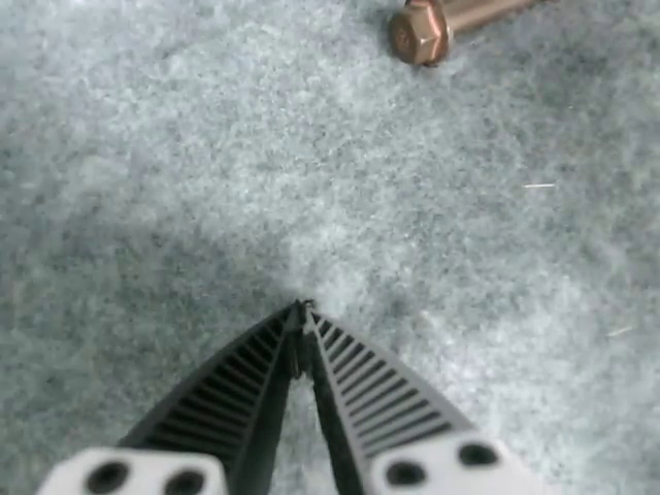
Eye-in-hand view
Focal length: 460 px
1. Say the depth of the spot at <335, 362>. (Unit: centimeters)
~10.1 centimeters
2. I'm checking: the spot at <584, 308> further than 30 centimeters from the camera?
no
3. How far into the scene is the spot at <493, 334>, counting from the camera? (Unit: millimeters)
~135 millimeters
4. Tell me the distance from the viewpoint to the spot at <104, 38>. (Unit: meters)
~0.125 meters
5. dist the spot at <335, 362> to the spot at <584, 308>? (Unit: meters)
~0.083 meters
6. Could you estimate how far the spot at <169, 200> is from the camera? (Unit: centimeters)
~12.7 centimeters
